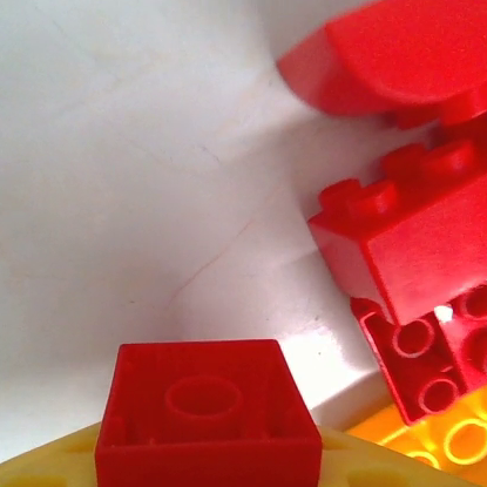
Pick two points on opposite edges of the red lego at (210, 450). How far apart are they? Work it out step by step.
Physical size ≈ 2.9 cm
Opposite edges: (95, 450), (320, 450)
Apparent size = 320 - 95 = 225 px
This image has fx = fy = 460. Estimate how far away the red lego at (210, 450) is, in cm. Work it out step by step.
Depth = focal length · physical size / apparent size = 460 · 2.9 / 225 = 5.9 cm
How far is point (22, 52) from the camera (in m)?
0.095
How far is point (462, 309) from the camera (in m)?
0.095
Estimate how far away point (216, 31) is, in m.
0.097
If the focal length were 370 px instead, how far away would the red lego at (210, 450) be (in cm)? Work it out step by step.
Depth = focal length · physical size / apparent size = 370 · 2.9 / 225 = 4.8 cm
